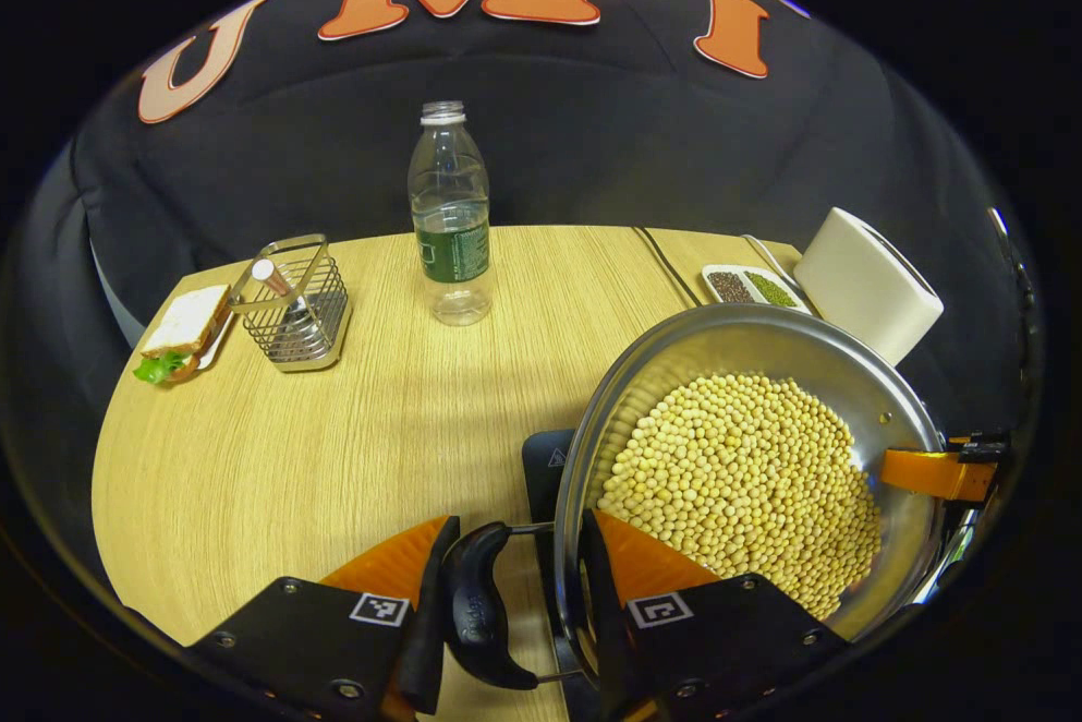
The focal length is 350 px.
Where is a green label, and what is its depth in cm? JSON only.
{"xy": [452, 251], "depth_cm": 25.9}
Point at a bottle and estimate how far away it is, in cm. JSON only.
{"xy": [448, 180], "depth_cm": 21.2}
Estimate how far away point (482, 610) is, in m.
0.083
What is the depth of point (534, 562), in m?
0.191
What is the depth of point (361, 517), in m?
0.203
